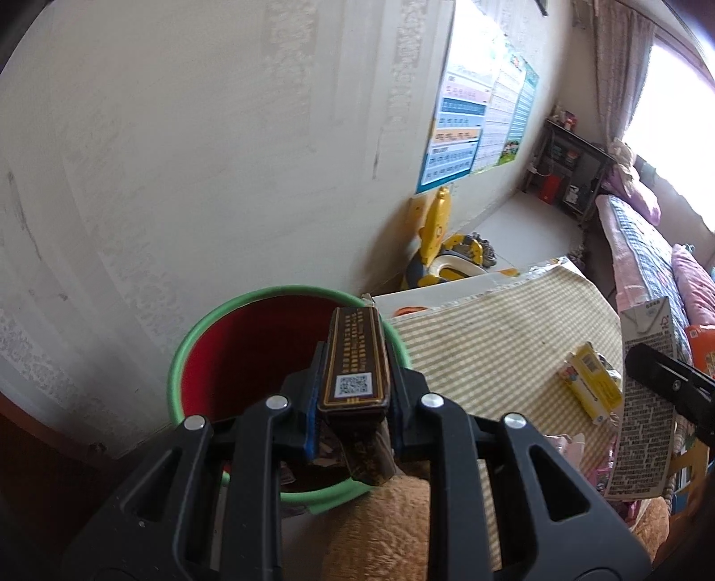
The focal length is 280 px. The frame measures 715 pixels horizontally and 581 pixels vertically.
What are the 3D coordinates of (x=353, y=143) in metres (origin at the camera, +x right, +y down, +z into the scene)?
(-0.003, -0.245, 0.451)

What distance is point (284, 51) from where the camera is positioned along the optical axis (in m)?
0.251

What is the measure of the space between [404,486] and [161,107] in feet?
1.498

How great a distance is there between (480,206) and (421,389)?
1425mm

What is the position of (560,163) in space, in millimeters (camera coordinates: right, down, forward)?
(1878, -1072, 1829)

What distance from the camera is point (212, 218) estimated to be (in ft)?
1.109

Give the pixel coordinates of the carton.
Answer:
(644,402)

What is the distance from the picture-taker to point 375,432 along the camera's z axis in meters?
0.088

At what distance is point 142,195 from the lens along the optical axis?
24.0 cm

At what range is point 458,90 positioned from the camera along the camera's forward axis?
56.9cm

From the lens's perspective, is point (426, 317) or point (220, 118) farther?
point (426, 317)

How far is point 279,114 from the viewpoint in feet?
1.034

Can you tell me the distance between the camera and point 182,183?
274 millimetres

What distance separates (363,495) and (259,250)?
387mm

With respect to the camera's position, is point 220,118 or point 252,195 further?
point 252,195

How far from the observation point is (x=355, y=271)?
2.376ft

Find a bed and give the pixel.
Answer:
(648, 255)

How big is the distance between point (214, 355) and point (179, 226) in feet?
0.572

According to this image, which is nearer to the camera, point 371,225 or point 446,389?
point 446,389
